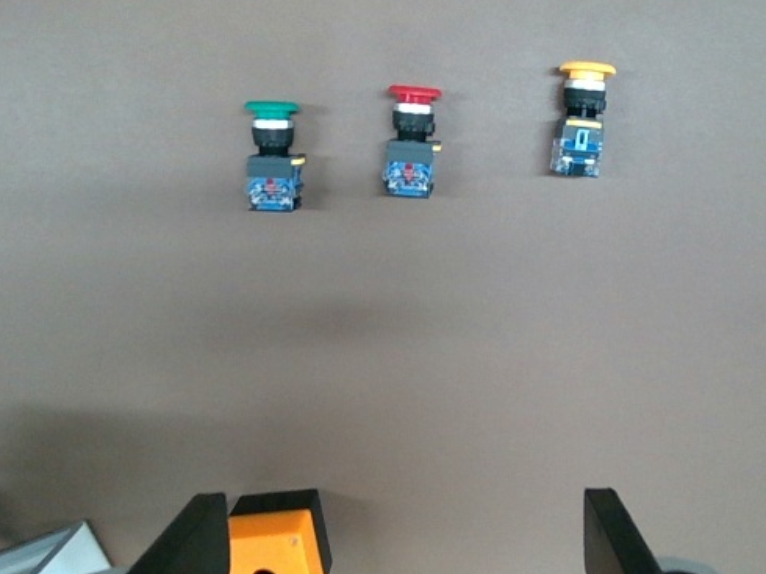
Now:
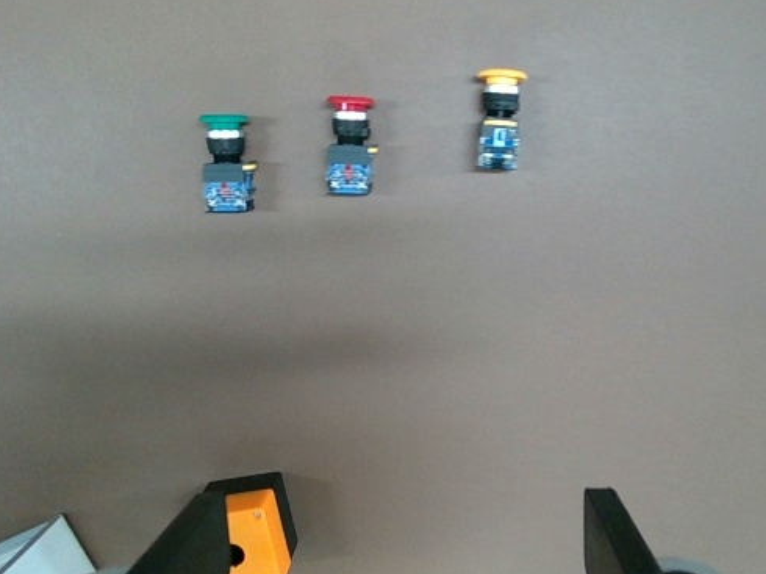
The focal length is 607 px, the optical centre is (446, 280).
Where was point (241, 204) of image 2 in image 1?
[288, 202]
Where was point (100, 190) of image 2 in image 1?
[133, 179]
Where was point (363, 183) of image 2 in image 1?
[424, 185]
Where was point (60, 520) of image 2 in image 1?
[83, 527]
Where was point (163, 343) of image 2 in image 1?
[196, 348]
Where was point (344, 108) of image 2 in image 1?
[407, 100]
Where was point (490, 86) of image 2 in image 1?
[573, 81]
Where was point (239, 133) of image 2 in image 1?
[289, 123]
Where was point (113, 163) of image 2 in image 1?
[148, 150]
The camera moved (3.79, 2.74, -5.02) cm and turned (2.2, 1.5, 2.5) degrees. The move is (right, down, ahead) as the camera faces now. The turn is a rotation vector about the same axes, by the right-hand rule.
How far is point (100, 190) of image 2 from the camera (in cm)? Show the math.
In image 1: (133, 179)
Lens distortion: small
Without the rotation = (133, 179) rotated by (-2.2, -1.5, -2.5) degrees = (111, 216)
Parallax in y = 216 - 190 = 26 px
Pixels from centre = 216 - 280 = -64 px
Depth = (focal length * move down - pixels from centre * move ahead) / parallax = (607 * 2.74 - (-64) * (-5.02)) / 26 = (1663.18 - 321.28) / 26 = 1341.9 / 26 = 51.6 cm
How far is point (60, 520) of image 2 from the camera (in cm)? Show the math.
In image 1: (83, 527)
Lens distortion: small
Without the rotation = (83, 527) rotated by (-2.2, -1.5, -2.5) degrees = (67, 576)
Parallax in y = 576 - 520 = 56 px
Pixels from centre = 576 - 280 = 296 px
Depth = (focal length * move down - pixels from centre * move ahead) / parallax = (607 * 2.74 - 296 * (-5.02)) / 56 = (1663.18 - (-1485.92)) / 56 = 3149.1 / 56 = 56.2 cm
